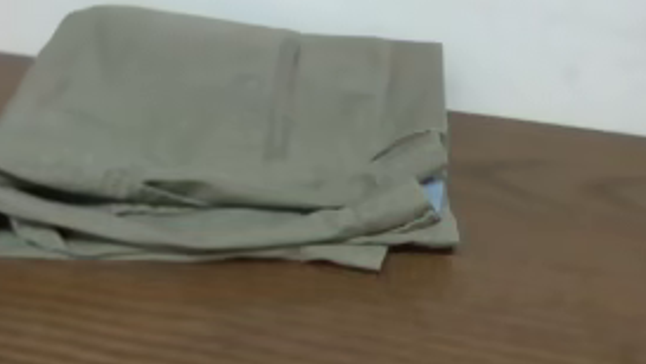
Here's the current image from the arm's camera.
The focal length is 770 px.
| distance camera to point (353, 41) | 0.583 metres |
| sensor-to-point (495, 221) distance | 0.469 metres |
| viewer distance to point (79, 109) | 0.519 metres |
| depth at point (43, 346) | 0.371 metres |
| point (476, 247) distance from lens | 0.444 metres |
